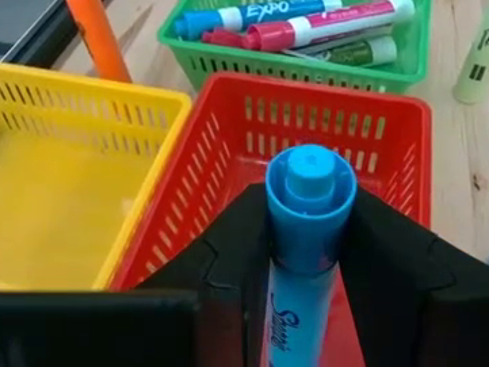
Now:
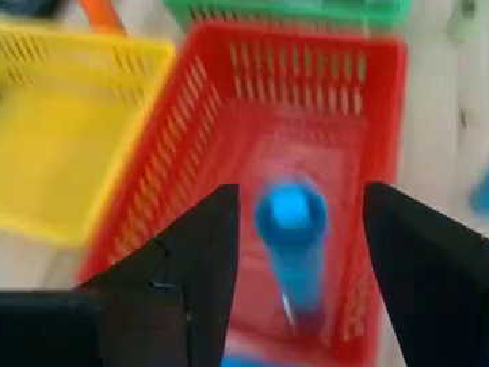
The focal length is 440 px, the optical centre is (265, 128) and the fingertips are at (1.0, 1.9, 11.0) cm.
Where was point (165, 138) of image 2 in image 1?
[178, 192]
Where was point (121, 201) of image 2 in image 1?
[135, 253]
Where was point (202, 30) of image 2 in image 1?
[217, 81]
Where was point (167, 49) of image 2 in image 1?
[181, 98]
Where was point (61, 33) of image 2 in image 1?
[65, 76]
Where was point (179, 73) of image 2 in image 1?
[195, 123]
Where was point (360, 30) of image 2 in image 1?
[376, 89]
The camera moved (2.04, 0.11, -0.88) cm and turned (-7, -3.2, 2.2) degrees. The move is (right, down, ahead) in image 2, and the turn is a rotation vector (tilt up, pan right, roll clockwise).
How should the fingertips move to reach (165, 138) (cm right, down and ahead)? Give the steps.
Match in image 1: (178, 192)
Lens distortion: small
Without the rotation = (178, 192) rotated by (7, 3.2, -2.2) degrees = (206, 140)
Parallax in x = 206 - 165 = 41 px
Pixels from centre = 206 - 265 = -59 px
Depth = (focal length × move right - pixels from centre × move ahead) / parallax = (440 × 2.04 - (-59) × (-0.88)) / 41 = (897.6 - 51.92) / 41 = 845.68 / 41 = 20.6 cm
Right of the camera = (x - centre x) × depth / focal length = (165 - 265) × 20.6 / 440 = -4.7 cm
Down from the camera = (y - centre y) × depth / focal length = (138 - 128) × 20.6 / 440 = 0.5 cm
From the fingertips = (right, down, depth) - fingertips = (-4.7, 0.5, 20.6) - (1.0, 1.9, 11.0) = (-5.7, -1.4, 9.6) cm
Would closing now pinch that exact spot? no
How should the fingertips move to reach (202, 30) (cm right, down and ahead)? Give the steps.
Match in image 1: (217, 81)
Lens distortion: small
Without the rotation = (217, 81) rotated by (7, 3.2, -2.2) degrees = (238, 27)
Parallax in x = 238 - 202 = 36 px
Pixels from centre = 238 - 265 = -27 px
Depth = (focal length × move right - pixels from centre × move ahead) / parallax = (440 × 2.04 - (-27) × (-0.88)) / 36 = (897.6 - 23.76) / 36 = 873.84 / 36 = 24.3 cm
Right of the camera = (x - centre x) × depth / focal length = (202 - 265) × 24.3 / 440 = -3.5 cm
Down from the camera = (y - centre y) × depth / focal length = (30 - 128) × 24.3 / 440 = -5.4 cm
From the fingertips = (right, down, depth) - fingertips = (-3.5, -5.4, 24.3) - (1.0, 1.9, 11.0) = (-4.5, -7.3, 13.3) cm
Would closing now pinch that exact spot? no
